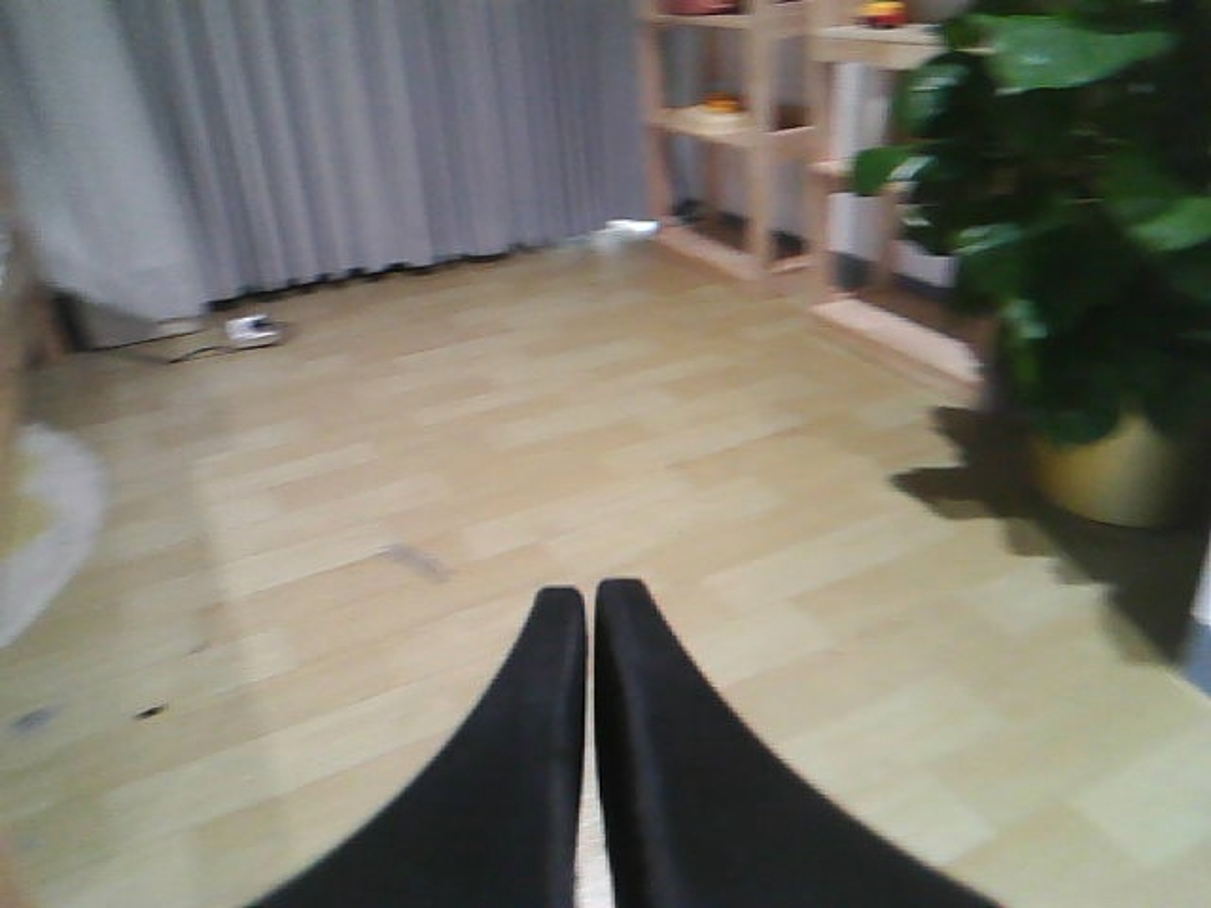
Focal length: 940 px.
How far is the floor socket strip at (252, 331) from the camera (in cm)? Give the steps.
Actual span ~ 16.4 cm
Edge pixels: (226, 334), (282, 328)
Span in pixels = sqrt((282 - 226)**2 + (334 - 328)**2) = 56 px
Depth = focal length * actual span / span in pixels = 940 * 16.4 / 56 = 275.3 cm
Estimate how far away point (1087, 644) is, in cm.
147.9
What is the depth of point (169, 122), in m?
2.811
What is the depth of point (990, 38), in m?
1.290
